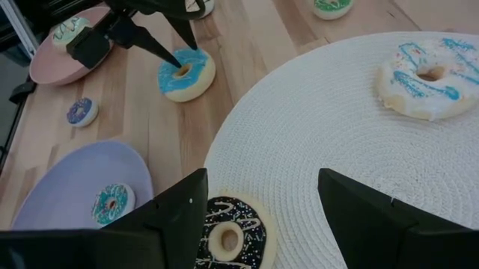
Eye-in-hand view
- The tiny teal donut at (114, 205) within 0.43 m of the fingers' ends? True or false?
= true
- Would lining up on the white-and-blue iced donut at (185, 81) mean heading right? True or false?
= false
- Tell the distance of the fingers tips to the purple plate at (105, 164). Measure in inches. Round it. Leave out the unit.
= 11
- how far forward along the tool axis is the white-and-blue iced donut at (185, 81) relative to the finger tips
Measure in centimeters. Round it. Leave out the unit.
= 22
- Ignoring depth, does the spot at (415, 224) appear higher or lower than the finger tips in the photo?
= lower
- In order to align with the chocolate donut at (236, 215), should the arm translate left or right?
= left
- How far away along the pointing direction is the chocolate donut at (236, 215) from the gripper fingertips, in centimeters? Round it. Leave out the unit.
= 8
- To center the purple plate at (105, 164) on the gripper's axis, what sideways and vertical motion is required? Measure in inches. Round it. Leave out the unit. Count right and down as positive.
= [-7, 3]
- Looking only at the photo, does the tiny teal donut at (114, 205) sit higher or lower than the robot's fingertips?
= lower
